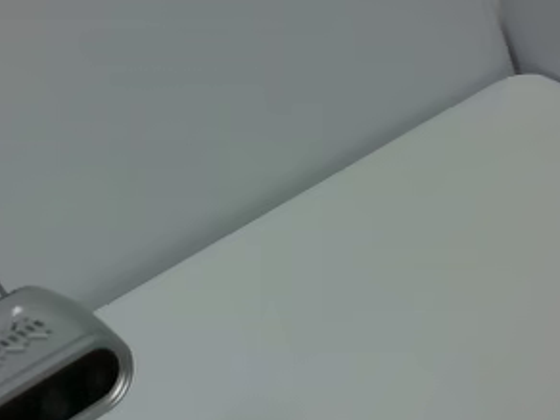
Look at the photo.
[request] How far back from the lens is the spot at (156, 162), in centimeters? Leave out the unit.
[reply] 78.7
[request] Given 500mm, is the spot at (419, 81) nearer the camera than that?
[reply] No.
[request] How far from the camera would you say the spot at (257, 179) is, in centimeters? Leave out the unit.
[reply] 82.2
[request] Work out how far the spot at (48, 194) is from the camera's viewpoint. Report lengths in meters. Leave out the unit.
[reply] 0.767
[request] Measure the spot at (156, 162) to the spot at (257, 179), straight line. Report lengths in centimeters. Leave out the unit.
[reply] 7.8
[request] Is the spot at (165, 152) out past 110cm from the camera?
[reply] No.
